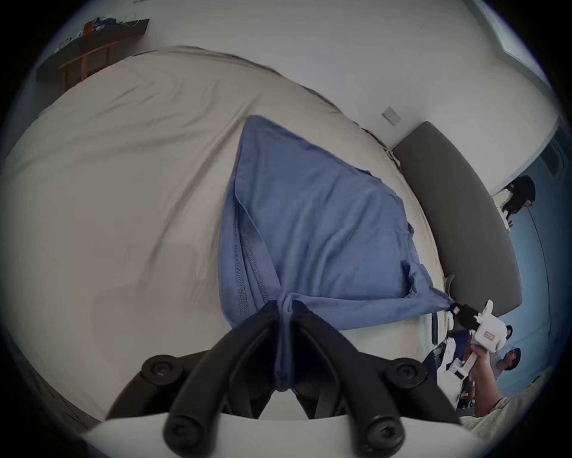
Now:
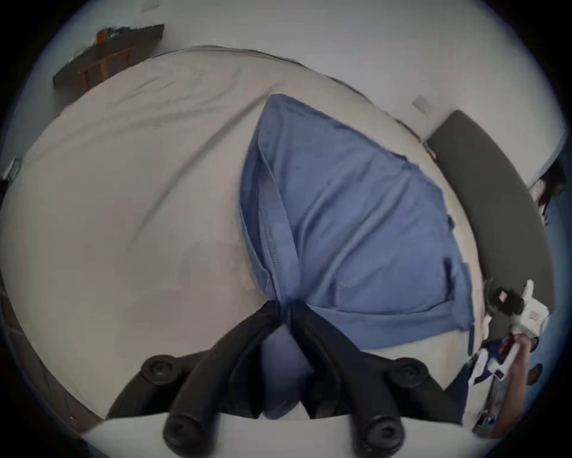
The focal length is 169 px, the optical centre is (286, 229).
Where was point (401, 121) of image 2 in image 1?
[368, 130]
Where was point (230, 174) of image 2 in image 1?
[217, 207]
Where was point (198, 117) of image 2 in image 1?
[182, 142]
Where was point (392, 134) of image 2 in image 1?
[358, 148]
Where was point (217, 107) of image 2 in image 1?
[199, 130]
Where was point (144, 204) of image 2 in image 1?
[143, 238]
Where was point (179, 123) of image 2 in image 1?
[164, 149]
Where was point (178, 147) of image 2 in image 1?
[166, 178]
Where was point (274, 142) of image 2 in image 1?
[252, 172]
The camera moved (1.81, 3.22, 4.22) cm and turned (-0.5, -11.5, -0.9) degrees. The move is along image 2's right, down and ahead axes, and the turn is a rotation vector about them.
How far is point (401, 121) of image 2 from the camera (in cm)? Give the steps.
In image 1: (368, 130)
Lens distortion: too large to triangulate
Estimated depth ≈ 93.8 cm
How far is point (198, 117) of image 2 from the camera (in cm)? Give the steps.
In image 1: (182, 142)
Lens distortion: too large to triangulate
Estimated depth ≈ 21.0 cm
